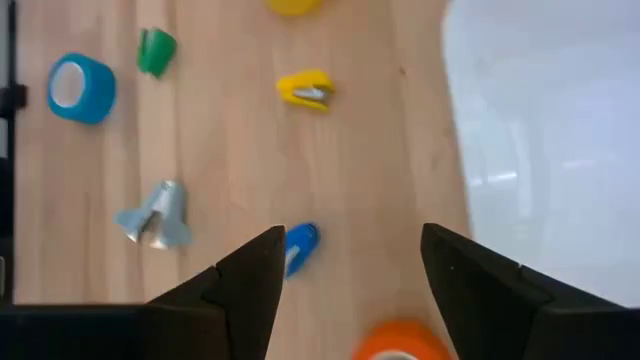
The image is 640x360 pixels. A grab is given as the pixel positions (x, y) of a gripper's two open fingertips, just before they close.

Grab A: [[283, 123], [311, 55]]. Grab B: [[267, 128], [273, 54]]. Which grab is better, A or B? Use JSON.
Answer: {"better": "A", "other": "misses"}

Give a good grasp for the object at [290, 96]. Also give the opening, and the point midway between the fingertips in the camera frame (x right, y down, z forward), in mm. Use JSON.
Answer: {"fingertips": [[299, 122], [316, 61]], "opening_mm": 45, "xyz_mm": [-9, -65, 233]}

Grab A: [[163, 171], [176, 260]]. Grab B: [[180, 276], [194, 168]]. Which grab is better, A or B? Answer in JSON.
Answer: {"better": "A", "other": "slips"}

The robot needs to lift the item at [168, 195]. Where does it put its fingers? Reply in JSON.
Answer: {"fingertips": [[152, 185], [184, 253]]}

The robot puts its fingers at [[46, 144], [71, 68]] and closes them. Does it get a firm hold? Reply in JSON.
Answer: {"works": false, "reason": "slips"}

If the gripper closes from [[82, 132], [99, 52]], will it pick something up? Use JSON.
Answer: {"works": true}

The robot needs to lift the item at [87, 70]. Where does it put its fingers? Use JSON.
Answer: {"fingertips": [[77, 132], [102, 51]]}

